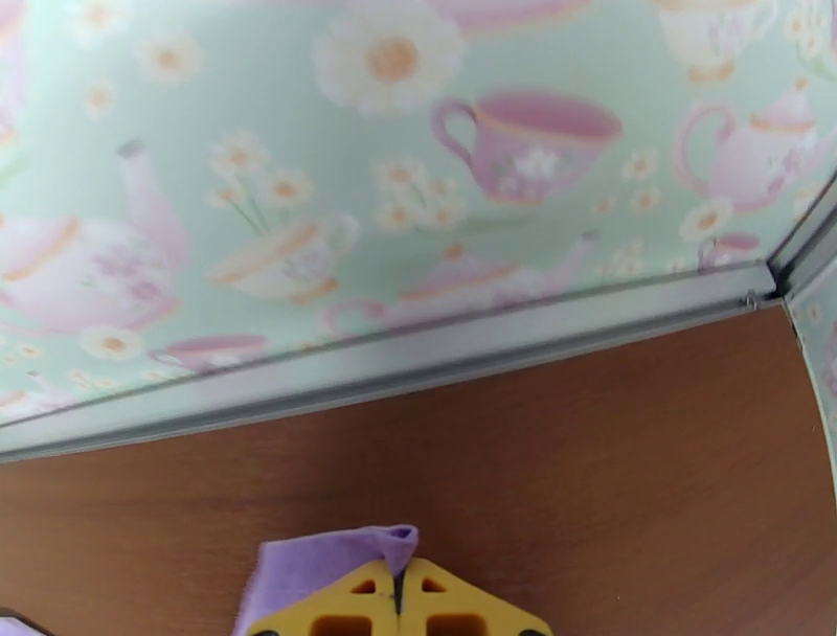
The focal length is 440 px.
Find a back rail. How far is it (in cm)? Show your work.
Location: (419, 356)
Endpoints: (379, 336), (391, 395)
Apparent size = √((391 − 379)² + (395 − 336)²) = 60 px
Real size ≈ 3.1 cm
Depth = focal length × real size / apparent size = 440 × 3.1 / 60 = 22.7 cm
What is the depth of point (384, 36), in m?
0.088
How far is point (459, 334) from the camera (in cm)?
22.3
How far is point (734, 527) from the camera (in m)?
0.164
